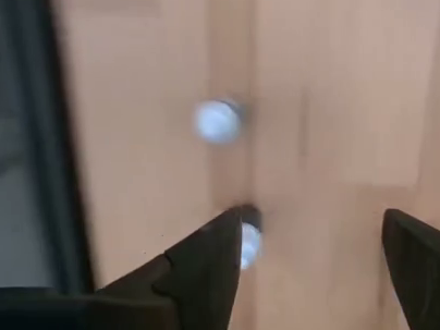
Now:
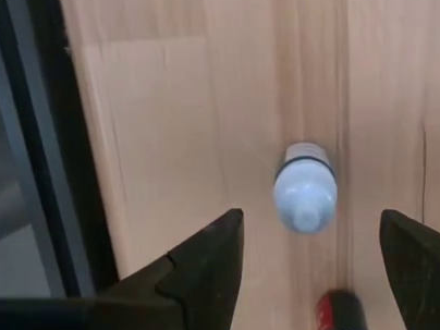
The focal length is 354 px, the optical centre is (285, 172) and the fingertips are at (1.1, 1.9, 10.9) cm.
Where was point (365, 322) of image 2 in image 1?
[263, 228]
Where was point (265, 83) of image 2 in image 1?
[199, 51]
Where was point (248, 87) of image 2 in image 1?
[188, 53]
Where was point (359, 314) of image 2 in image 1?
[260, 221]
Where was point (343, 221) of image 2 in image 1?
[249, 150]
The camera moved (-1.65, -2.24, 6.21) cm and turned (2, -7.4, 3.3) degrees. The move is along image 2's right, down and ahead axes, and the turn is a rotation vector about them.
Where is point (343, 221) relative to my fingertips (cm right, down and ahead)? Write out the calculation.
In image 1: (249, 150)
Lens distortion: small
Without the rotation = (249, 150) rotated by (-2, 7.4, -3.3) degrees = (294, 163)
Disparity in y = 163 - 221 = -58 px
Pixels from centre = 163 - 172 = -9 px
Depth = (focal length * move down - pixels from centre * move ahead) / disparity = (354 * (-2.24) - (-9) * 6.21) / (-58) = (-792.96 - (-55.89)) / (-58) = -737.07 / (-58) = 12.7 cm
Right of the camera = (x - centre x) * depth / focal length = (343 - 285) * 12.7 / 354 = 2.1 cm
Down from the camera = (y - centre y) * depth / focal length = (221 - 172) * 12.7 / 354 = 1.8 cm
Offset = (right, down, depth) - fingertips = (2.1, 1.8, 12.7) - (1.1, 1.9, 10.9) = (1.0, -0.1, 1.8) cm
Between the fingers? no
